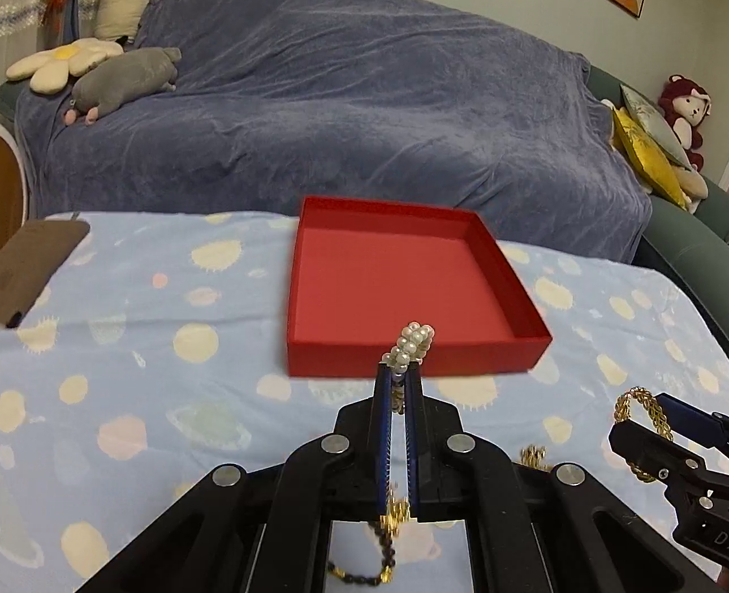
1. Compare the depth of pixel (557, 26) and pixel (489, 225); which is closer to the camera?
pixel (489, 225)
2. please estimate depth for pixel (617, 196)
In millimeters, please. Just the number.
956
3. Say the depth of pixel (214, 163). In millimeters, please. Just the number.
796
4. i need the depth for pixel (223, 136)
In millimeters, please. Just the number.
782
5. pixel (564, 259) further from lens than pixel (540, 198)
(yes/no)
no
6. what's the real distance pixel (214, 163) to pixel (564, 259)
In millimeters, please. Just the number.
826
